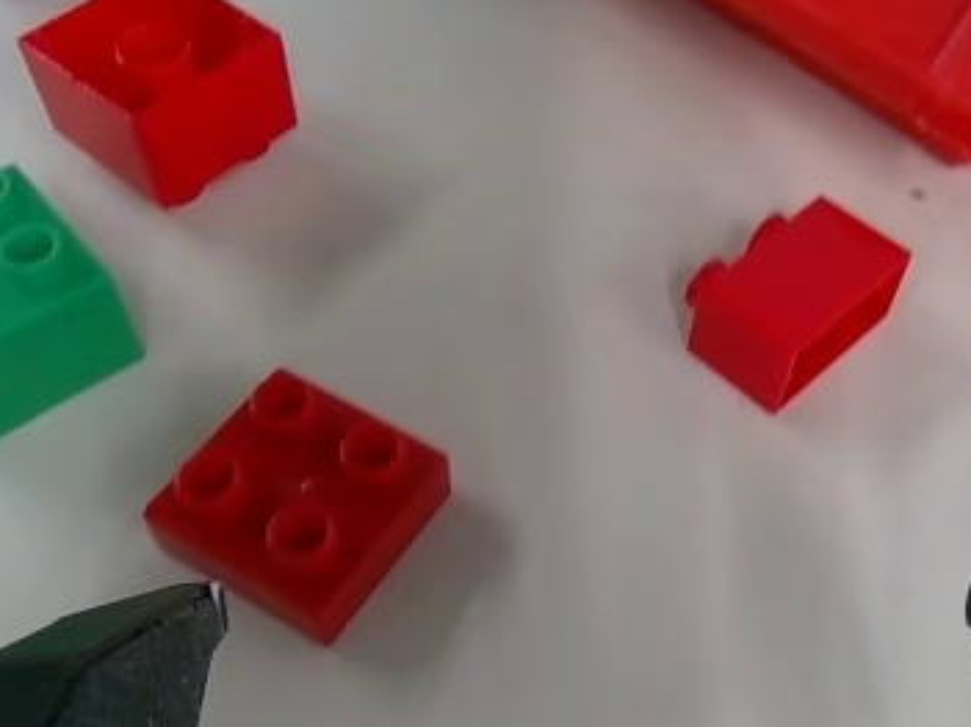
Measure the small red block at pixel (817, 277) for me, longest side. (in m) 0.037 m.
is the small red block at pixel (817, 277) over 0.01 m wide Yep.
